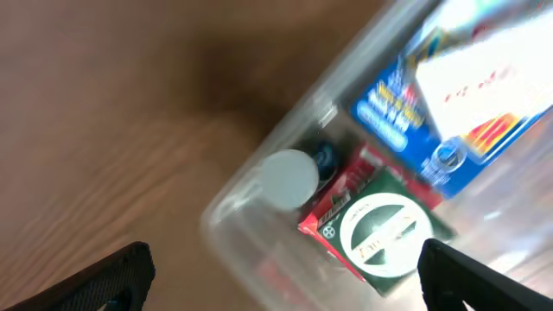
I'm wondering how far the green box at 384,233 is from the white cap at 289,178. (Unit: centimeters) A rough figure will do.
8 centimeters
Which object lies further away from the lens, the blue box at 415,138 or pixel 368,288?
Pixel 368,288
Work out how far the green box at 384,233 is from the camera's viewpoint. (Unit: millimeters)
182 millimeters
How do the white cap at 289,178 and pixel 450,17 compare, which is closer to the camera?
The white cap at 289,178
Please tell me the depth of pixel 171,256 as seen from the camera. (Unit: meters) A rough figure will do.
0.29 meters
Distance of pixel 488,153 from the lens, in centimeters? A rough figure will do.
20 centimeters
